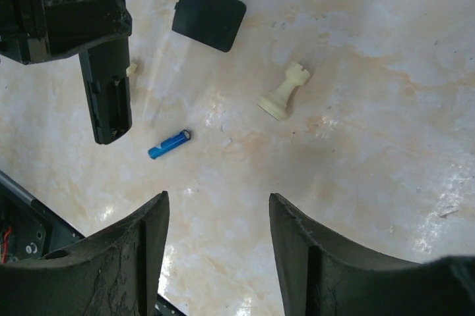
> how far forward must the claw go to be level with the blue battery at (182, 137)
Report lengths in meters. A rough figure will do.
about 0.09 meters
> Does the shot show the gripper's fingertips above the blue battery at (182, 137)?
no
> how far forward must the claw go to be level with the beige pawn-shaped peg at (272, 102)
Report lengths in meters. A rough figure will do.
about 0.07 meters
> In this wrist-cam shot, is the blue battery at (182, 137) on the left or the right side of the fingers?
left
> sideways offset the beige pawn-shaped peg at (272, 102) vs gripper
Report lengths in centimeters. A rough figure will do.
right 3 centimeters
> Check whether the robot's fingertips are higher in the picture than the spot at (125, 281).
yes
